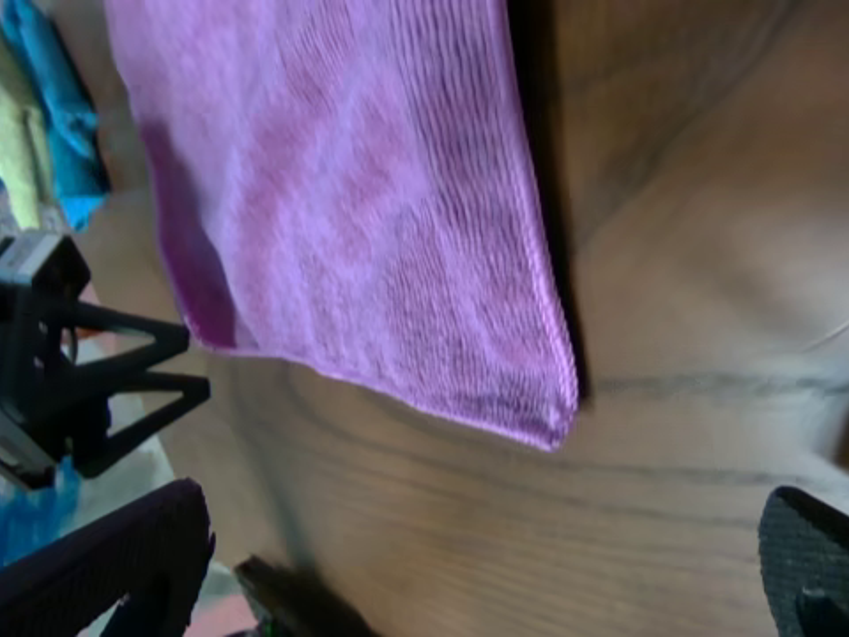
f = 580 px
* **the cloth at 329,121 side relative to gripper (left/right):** Left.
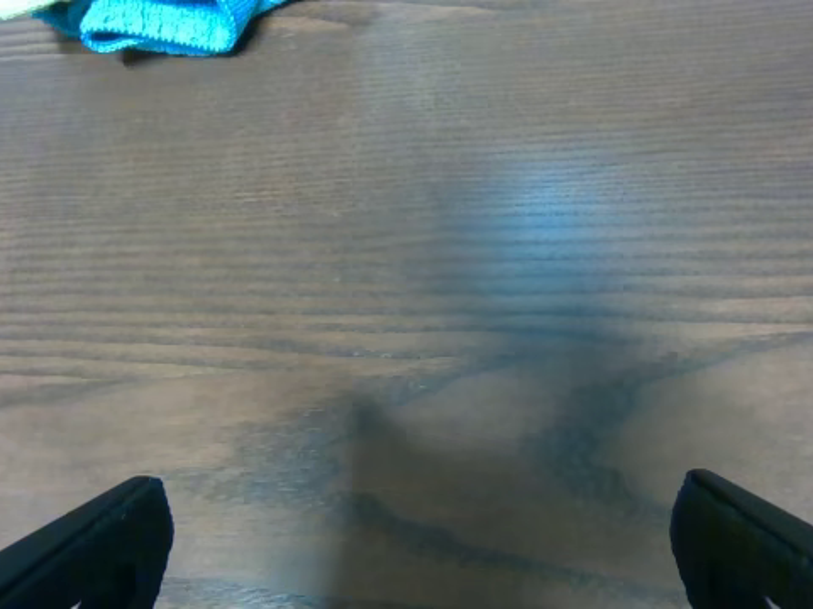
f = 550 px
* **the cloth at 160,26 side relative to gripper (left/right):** Left.
